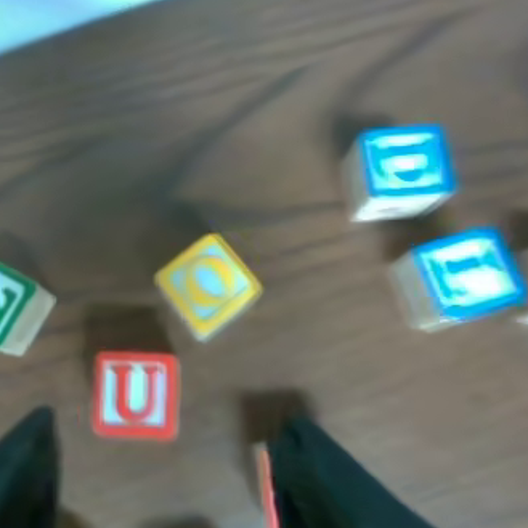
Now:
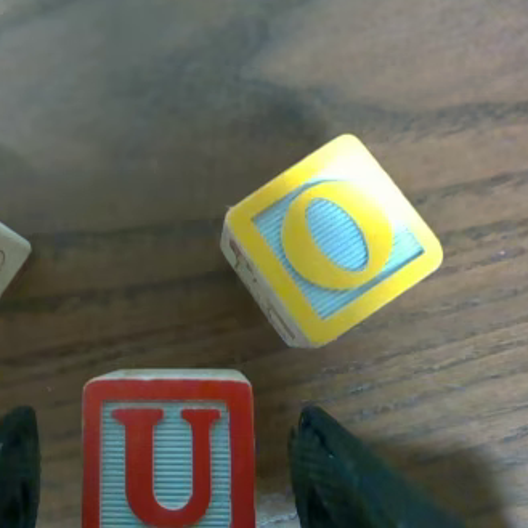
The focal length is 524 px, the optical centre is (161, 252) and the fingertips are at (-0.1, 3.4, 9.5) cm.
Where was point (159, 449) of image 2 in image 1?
[131, 384]
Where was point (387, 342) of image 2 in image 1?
[243, 335]
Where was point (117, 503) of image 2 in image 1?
[111, 409]
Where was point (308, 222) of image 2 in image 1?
[196, 275]
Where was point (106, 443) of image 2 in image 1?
[107, 382]
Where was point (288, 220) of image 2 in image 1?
[185, 275]
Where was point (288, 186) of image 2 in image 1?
[184, 259]
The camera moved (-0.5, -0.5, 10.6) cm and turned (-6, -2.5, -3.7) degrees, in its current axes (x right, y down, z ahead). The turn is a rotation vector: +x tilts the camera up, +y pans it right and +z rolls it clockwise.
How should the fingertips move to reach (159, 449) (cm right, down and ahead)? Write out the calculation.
In image 1: (131, 384)
Lens distortion: small
Corrected for the turn = (131, 384) rotated by (6, 2.5, 3.7) degrees = (148, 325)
Parallax in y = 325 − 449 = -124 px
Pixels from centre = 325 − 252 = 73 px
Depth = (focal length × move down − pixels from centre × move ahead) / parallax = (524 × (-0.5) − 73 × 10.6) / (-124) = (-262 − 773.8) / (-124) = -1035.8 / (-124) = 8.4 cm
Right of the camera = (x − centre x) × depth / focal length = (159 − 161) × 8.4 / 524 = 0.0 cm
Down from the camera = (y − centre y) × depth / focal length = (449 − 252) × 8.4 / 524 = 3.2 cm
Offset = (right, down, depth) − fingertips = (0.0, 3.2, 8.4) − (-0.1, 3.4, 9.5) = (0.1, -0.2, -1.1) cm
Between the fingers? yes
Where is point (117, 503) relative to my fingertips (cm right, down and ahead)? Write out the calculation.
In image 1: (111, 409)
Lens distortion: small
Corrected for the turn = (111, 409) rotated by (6, 2.5, 3.7) degrees = (127, 348)
Parallax in y = 348 − 503 = -155 px
Pixels from centre = 348 − 252 = 96 px
Depth = (focal length × move down − pixels from centre × move ahead) / parallax = (524 × (-0.5) − 96 × 10.6) / (-155) = (-262 − 1017.6) / (-155) = -1279.6 / (-155) = 8.3 cm
Right of the camera = (x − centre x) × depth / focal length = (117 − 161) × 8.3 / 524 = -0.7 cm
Down from the camera = (y − centre y) × depth / focal length = (503 − 252) × 8.3 / 524 = 4.0 cm
Offset = (right, down, depth) − fingertips = (-0.7, 4.0, 8.3) − (-0.1, 3.4, 9.5) = (-0.6, 0.6, -1.2) cm
Between the fingers? yes
